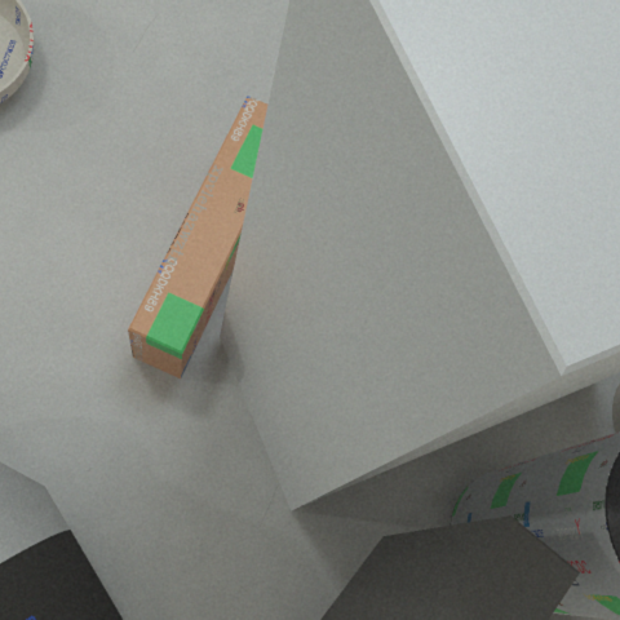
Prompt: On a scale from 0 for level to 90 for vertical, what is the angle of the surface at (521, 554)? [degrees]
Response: 0°

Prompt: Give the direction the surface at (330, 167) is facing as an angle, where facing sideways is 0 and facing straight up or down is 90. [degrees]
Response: 0°

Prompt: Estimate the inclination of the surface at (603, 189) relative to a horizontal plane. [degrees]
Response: 0°

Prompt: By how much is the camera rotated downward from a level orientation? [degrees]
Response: 71°

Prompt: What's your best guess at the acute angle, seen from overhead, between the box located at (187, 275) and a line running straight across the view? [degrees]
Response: 67°

